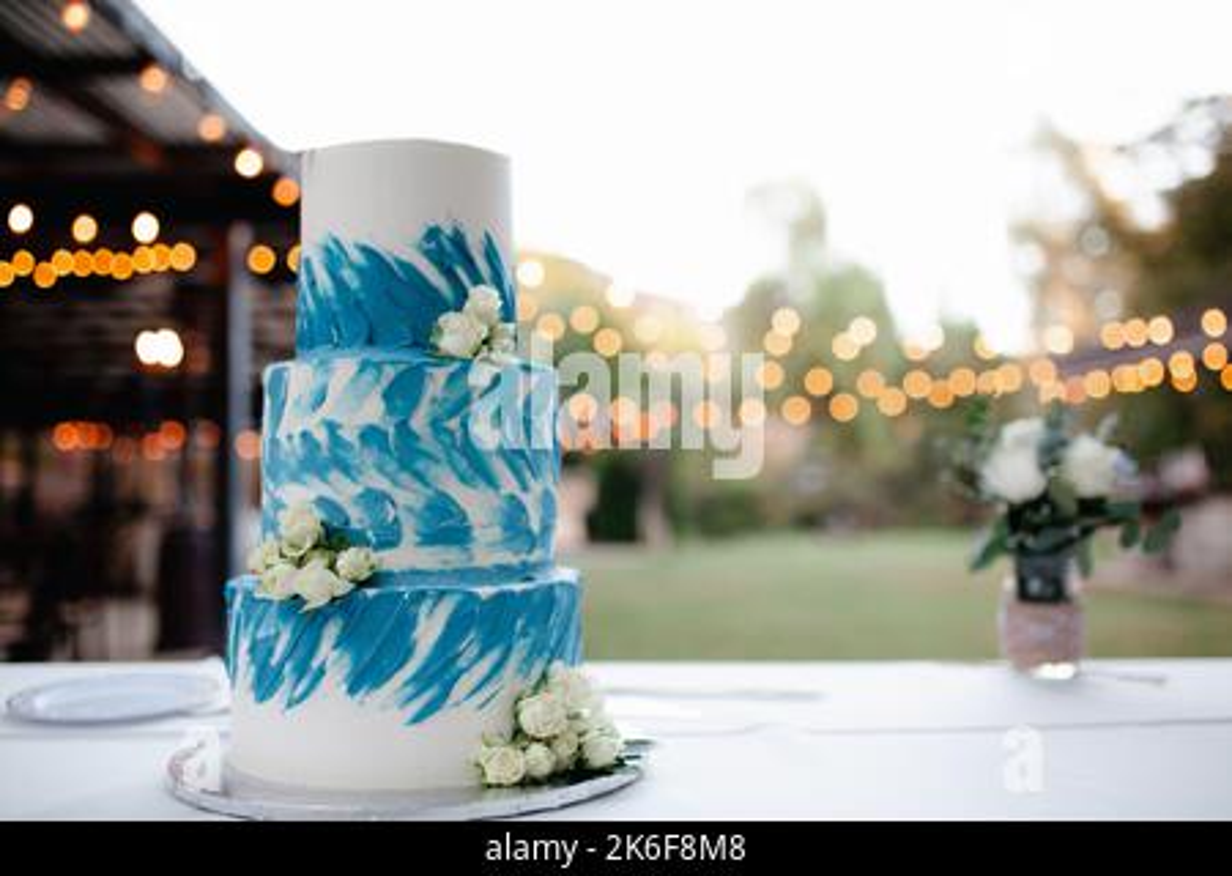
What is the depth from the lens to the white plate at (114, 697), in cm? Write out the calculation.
Edge pixels: (5, 712), (221, 687)
Actual span across the view ≈ 38.2 cm
Span in pixels = √((221 − 5)² + (712 − 687)²) = 217 px
Focal length ≈ 1210 px
Depth = focal length × actual span ÷ span in pixels = 1210 × 38.2 ÷ 217 = 213.0 cm
